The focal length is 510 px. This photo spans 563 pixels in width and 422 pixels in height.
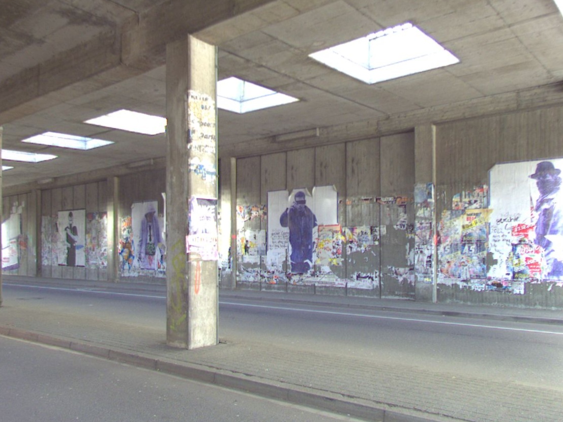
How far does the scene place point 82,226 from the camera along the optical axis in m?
23.8

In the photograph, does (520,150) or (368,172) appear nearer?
(520,150)

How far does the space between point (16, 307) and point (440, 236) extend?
1106cm

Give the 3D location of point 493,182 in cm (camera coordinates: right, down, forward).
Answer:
(504, -66, 1239)

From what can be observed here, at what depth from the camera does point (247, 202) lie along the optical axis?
55.7ft

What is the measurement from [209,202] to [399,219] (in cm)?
819

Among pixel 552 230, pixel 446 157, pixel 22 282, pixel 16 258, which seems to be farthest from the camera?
pixel 16 258

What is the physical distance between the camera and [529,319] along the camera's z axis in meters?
10.6

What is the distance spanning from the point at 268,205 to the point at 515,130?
299 inches

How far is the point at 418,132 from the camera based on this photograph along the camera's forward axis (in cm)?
1340

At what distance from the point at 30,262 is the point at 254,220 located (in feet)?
53.2

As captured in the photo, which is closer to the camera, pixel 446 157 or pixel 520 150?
pixel 520 150

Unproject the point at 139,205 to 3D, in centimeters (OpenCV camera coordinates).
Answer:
(-595, -24, 2100)

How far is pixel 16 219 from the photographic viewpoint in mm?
28051

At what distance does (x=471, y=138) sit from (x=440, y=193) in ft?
4.86

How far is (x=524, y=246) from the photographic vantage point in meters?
11.9

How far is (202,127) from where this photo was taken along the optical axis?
6808 millimetres

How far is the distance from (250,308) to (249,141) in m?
6.08

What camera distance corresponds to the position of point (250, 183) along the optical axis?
17216mm

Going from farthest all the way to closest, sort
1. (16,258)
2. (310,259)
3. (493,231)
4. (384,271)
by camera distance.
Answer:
(16,258)
(310,259)
(384,271)
(493,231)

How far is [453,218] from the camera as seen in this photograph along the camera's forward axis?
12.9 metres

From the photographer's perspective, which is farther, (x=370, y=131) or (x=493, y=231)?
(x=370, y=131)

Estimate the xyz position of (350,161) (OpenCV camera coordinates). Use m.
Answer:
(1.97, -1.38, 14.91)
